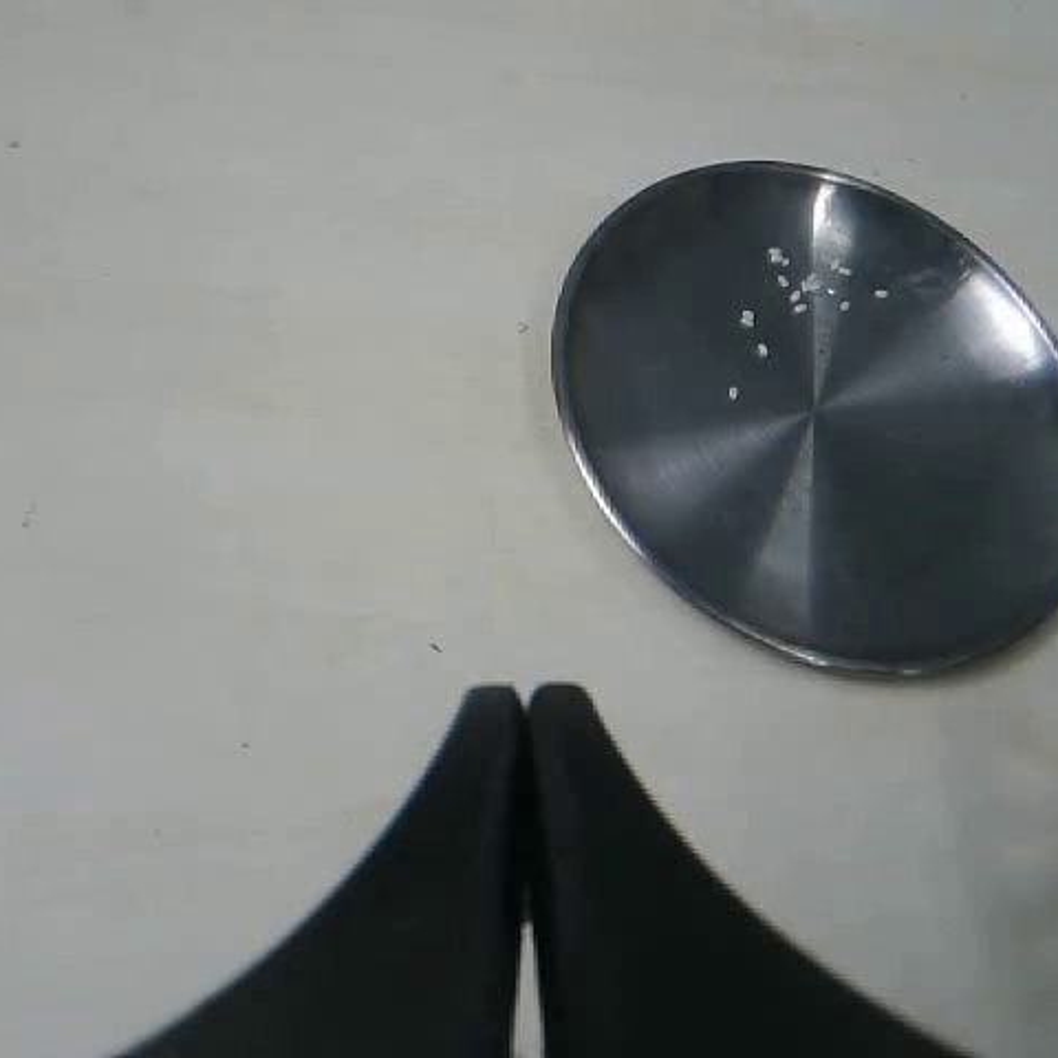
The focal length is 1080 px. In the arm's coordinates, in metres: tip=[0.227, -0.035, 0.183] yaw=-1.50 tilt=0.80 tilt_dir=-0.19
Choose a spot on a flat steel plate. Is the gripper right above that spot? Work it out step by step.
Flat steel plate: at (825, 422)
Where the gripper would land: (335, 873)
Offset right in the picture ≈ 0.163 m
Offset up in the picture ≈ 0.152 m
Picture right, in the arm's axes = (cos(yaw), sin(yaw)) = (cos(-1.50), sin(-1.50)) = (0.071, -0.997)
Picture up, in the arm's axes = (-sin(yaw), cos(yaw)) = (0.997, 0.071)
Move = offset right · picture right + offset up · picture up = 0.163 · (0.071, -0.997) + 0.152 · (0.997, 0.071) = (0.163, -0.152) m
New position = tip + move = (0.227, -0.035) + (0.163, -0.152) = (0.390, -0.187) m
Distance to move = √(0.163² + (-0.152)²) = 0.223 m
Lined up (within 0.02 m)? 0.223 ≥ 0.02, so no
